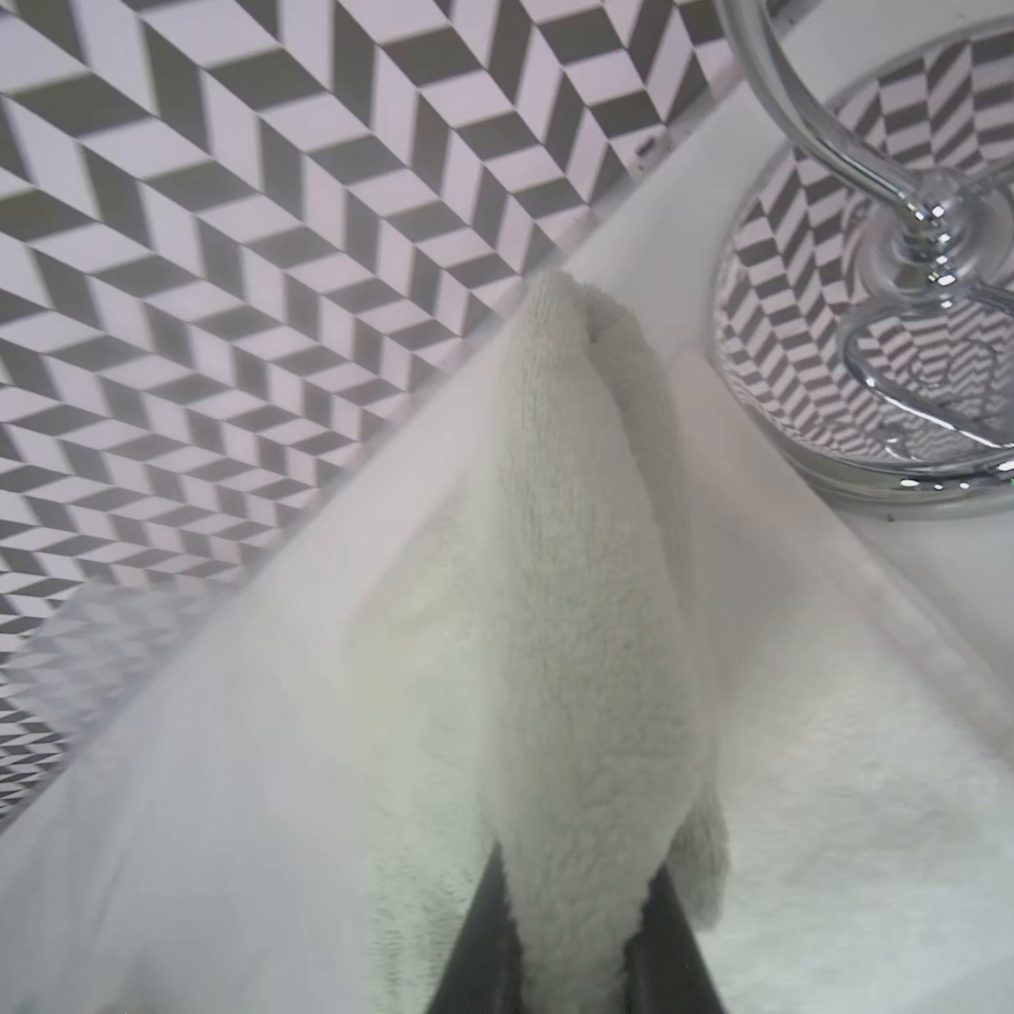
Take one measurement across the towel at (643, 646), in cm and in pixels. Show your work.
Real span ≈ 24.5 cm
Endpoints: (349, 646), (966, 646)
Span in pixels = 966 − 349 = 617 px
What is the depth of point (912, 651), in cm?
16.8
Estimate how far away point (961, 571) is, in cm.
16.4
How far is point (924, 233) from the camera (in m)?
0.177
